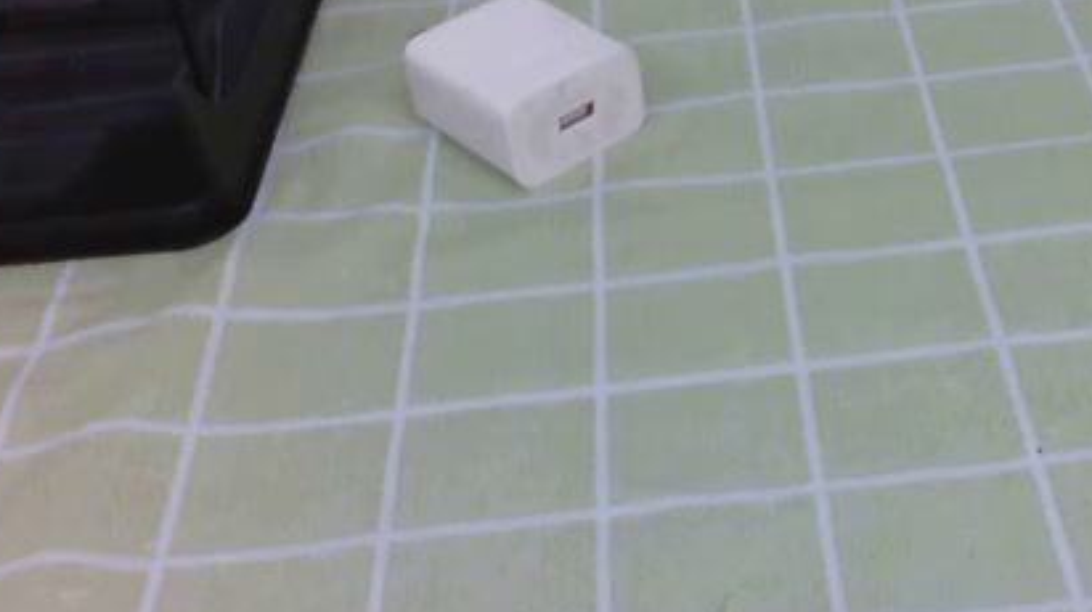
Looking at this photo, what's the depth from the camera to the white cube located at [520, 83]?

429 millimetres

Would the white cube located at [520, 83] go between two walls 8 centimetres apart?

yes

